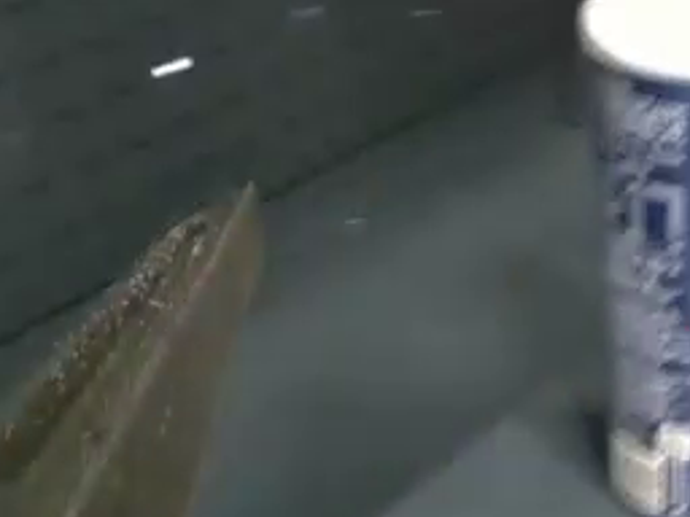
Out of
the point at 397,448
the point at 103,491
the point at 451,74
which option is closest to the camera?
the point at 103,491

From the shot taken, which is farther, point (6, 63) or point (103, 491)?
point (6, 63)

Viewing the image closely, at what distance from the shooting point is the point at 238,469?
40.4 cm

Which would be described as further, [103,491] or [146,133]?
[146,133]

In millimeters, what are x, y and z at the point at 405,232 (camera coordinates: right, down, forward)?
(37, -15, 523)

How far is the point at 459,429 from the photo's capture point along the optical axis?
1.293 feet

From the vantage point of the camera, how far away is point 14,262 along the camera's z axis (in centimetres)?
42.8

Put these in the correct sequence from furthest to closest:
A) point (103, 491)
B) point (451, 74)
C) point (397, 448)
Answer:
point (451, 74) > point (397, 448) > point (103, 491)

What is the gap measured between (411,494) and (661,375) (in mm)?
134

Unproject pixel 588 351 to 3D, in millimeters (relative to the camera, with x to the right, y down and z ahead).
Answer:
(119, 45, 415)

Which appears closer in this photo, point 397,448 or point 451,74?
point 397,448

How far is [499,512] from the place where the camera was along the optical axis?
1.158 ft

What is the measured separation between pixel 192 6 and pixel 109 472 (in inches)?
14.41

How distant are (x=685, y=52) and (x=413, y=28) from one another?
293 mm

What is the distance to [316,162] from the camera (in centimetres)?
49.8

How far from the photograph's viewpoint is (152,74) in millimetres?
428

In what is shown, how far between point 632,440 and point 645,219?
0.325 ft

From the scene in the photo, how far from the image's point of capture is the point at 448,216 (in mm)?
528

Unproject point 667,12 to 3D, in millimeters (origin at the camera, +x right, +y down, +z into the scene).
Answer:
(91, -71, 239)

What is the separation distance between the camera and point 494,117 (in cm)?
55.7

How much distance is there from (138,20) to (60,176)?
0.253ft

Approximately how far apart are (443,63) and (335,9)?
8.2 cm

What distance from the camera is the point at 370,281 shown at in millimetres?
492
